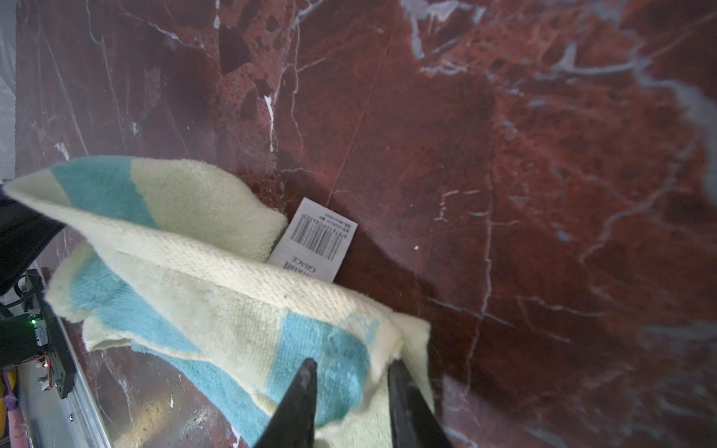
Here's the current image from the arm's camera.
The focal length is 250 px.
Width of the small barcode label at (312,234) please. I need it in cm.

1.3

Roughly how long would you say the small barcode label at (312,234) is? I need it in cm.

2.2

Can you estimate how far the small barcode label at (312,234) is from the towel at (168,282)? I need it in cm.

6.4

